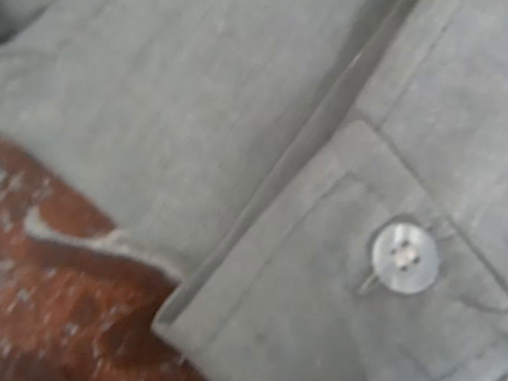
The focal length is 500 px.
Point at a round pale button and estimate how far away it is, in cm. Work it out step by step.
Pixel: (404, 257)
Edge pixels: (370, 257), (439, 257)
Span in the image = 439 - 370 = 69 px
True span ≈ 1.4 cm
Distance from the camera = focal length × true span / span in the image = 500 × 1.4 / 69 = 10.1 cm
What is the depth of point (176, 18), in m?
0.089
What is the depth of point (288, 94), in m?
0.095
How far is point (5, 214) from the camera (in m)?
0.092
